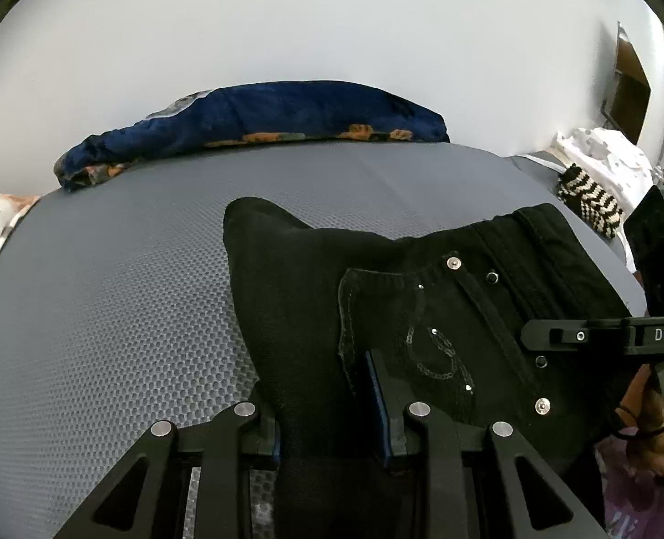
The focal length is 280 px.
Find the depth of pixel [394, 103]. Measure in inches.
about 20.0 in
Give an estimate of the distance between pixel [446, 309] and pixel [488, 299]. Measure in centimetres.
about 3.5 cm
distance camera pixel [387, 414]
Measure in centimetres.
about 7.5 cm
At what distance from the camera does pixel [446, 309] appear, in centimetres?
about 16.3 cm
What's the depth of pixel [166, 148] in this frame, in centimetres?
about 39.5 cm
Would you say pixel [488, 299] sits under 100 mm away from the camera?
no
